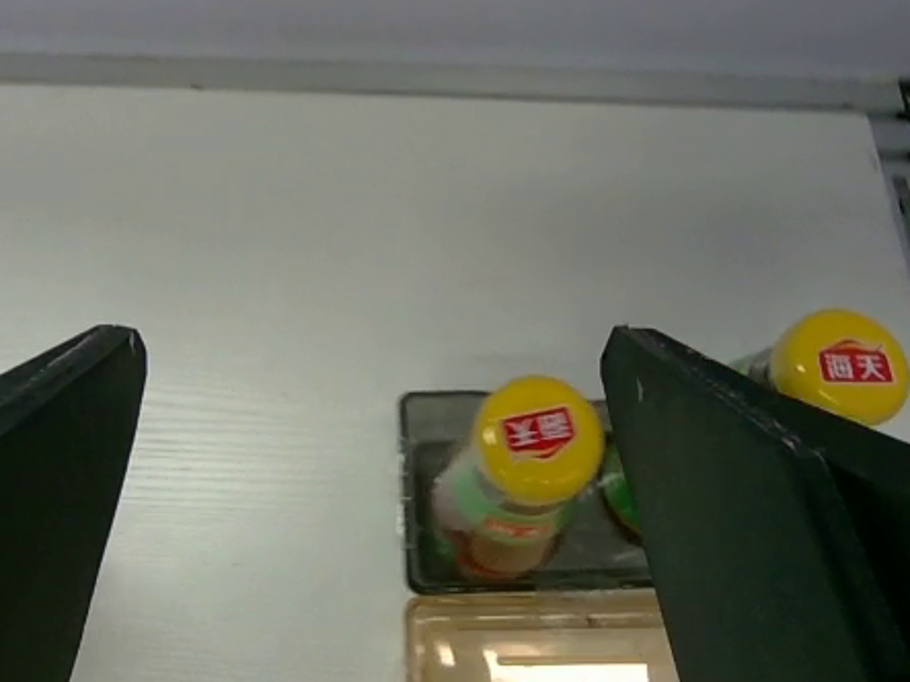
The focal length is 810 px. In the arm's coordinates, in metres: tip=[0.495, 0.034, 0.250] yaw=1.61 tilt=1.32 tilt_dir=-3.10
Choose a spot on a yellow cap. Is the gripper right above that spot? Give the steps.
Yellow cap: pixel (839, 362)
Where the gripper would land: (383, 523)
Offset right in the image: about 0.125 m
Offset up in the image: about 0.017 m
Image right, in the arm's axes = (cos(yaw), sin(yaw)) = (cos(1.61), sin(1.61)) = (-0.039, 0.999)
Image up, in the arm's axes = (-sin(yaw), cos(yaw)) = (-0.999, -0.039)
Move = offset right * image right + offset up * image up = 0.125 * (-0.039, 0.999) + 0.017 * (-0.999, -0.039) = (-0.022, 0.124) m
New position = tip + move = (0.495, 0.034) + (-0.022, 0.124) = (0.473, 0.158) m
Length of the move = sqrt((-0.022)^2 + 0.124^2) = 0.126 m
Lined up (within 0.02 m)? 0.126 >= 0.02, so no
